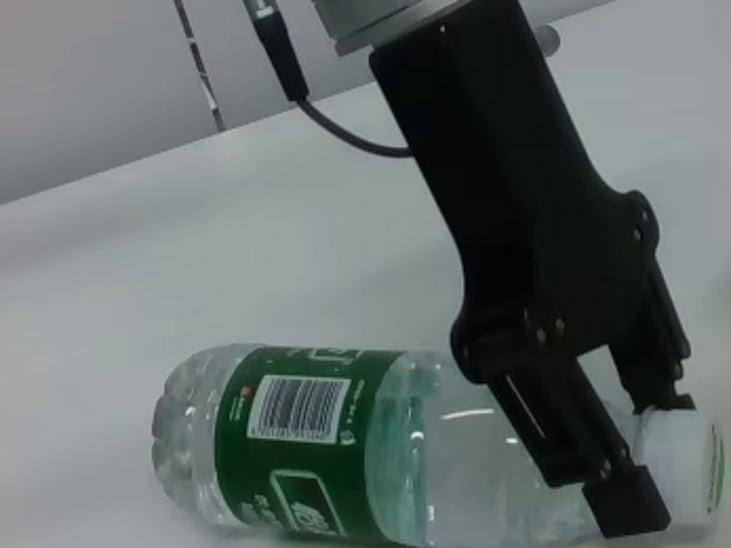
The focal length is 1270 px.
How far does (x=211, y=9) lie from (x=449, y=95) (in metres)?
0.571

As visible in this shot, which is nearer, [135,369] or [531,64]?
[531,64]

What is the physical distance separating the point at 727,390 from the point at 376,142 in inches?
13.28

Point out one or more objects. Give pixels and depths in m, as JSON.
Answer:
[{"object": "bottle", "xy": [369, 477], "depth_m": 0.370}]

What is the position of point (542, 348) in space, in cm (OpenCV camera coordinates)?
(4.3, 1.8, 30.4)

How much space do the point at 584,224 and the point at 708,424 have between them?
0.256 feet

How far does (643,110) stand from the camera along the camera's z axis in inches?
26.60

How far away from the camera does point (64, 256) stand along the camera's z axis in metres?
0.685

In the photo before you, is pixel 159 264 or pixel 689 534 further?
pixel 159 264

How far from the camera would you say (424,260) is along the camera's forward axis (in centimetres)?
58.0

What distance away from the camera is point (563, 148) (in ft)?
1.008

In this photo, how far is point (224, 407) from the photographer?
1.299 feet

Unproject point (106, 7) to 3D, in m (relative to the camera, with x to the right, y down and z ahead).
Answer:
(-0.161, -0.167, 0.820)

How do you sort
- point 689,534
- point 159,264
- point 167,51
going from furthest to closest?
1. point 167,51
2. point 159,264
3. point 689,534

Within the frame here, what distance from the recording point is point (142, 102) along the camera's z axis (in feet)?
2.786

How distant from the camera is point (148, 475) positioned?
476mm

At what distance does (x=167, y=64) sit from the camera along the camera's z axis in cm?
84.4

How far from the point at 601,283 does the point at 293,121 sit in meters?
0.500
